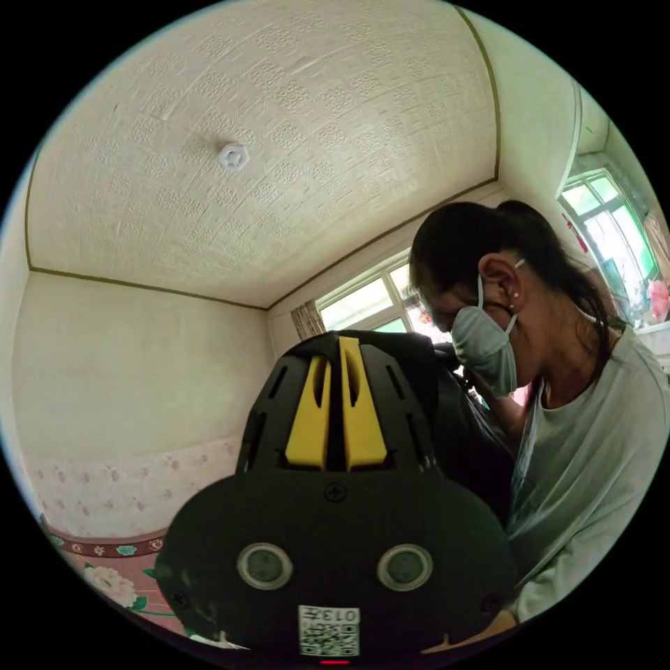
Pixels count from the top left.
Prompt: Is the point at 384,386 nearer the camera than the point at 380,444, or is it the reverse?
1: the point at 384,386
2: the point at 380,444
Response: 2

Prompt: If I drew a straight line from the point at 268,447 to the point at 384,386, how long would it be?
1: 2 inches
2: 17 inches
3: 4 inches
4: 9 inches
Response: 1

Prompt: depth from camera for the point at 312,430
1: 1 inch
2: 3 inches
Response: 2

